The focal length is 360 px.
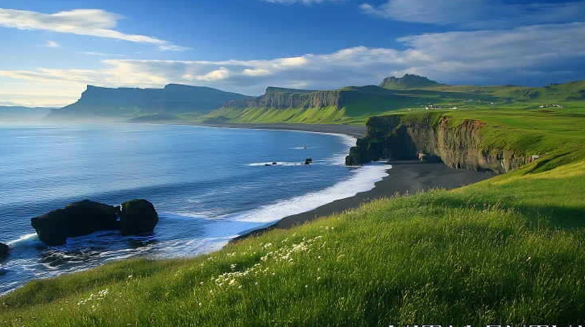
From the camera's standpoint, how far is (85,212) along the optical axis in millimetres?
37029

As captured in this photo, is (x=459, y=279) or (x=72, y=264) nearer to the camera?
(x=459, y=279)

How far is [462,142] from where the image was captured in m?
74.0

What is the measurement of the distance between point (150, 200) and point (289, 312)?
47732 millimetres

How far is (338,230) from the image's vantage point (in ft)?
41.0

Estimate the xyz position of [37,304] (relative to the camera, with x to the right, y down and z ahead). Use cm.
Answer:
(-1341, 740, 1846)

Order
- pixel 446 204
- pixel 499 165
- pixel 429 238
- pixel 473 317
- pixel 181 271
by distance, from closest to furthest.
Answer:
pixel 473 317
pixel 429 238
pixel 181 271
pixel 446 204
pixel 499 165

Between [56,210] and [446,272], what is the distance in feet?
130

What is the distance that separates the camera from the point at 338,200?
46857mm

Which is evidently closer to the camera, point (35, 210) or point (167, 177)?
point (35, 210)

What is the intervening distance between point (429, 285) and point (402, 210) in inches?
373

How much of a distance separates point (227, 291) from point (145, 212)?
108 feet

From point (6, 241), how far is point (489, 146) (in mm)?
66742

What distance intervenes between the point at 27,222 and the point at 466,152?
71.8 meters

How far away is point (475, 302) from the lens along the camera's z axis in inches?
247

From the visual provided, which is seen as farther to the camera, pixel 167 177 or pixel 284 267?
pixel 167 177

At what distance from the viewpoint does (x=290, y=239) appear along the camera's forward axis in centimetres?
1346

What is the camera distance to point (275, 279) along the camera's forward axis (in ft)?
23.9

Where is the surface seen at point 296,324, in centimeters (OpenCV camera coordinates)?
(6, 240, 534)

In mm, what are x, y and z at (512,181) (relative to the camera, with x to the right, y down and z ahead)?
(17408, 1459, 29255)

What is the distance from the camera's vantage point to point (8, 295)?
67.8 ft

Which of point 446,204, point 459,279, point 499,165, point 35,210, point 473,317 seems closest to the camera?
point 473,317

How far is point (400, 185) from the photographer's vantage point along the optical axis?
5724 cm
